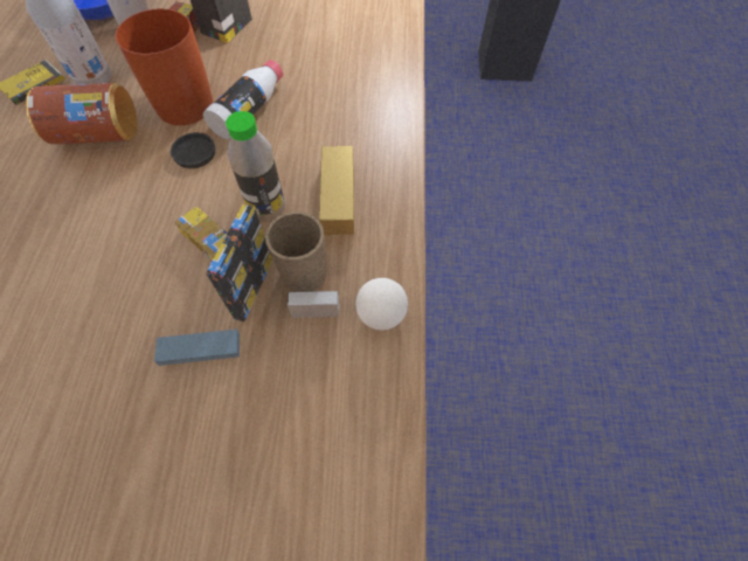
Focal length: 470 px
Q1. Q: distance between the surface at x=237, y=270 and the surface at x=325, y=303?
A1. About 9.7 cm.

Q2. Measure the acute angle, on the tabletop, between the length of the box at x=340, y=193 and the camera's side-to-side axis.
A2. About 88 degrees.

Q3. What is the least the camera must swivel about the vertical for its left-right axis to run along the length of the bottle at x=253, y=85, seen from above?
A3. About 60 degrees.

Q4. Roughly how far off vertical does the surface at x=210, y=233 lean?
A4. About 90 degrees.

